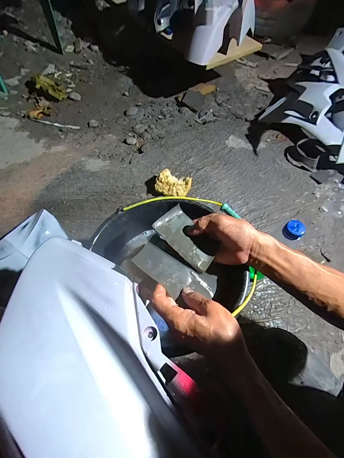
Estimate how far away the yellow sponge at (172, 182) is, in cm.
69.9
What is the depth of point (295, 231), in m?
0.372
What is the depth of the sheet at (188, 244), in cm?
36.9
